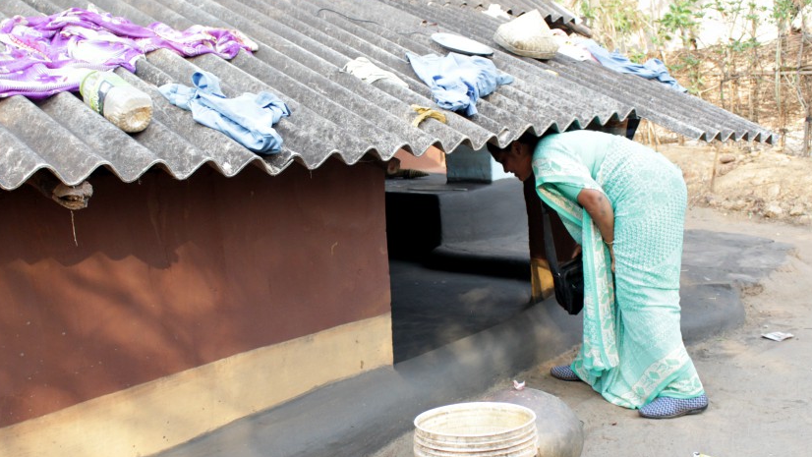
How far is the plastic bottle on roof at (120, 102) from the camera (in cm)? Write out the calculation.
Endpoints: (82, 78), (150, 122)
True size: about 31.3 cm
Size in pixels = sqrt((150 - 82)^2 + (122 - 78)^2) = 81 px
Focal length: about 830 px
Depth = focal length * true size / size in pixels = 830 * 31.3 / 81 = 320.7 cm
